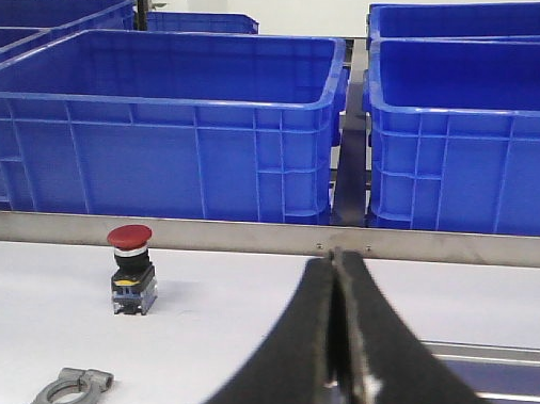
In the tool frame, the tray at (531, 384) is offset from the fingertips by 15 cm right, 24 cm down and 22 cm forward.
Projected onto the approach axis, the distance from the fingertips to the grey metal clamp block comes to 20 cm.
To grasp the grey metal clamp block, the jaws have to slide left.
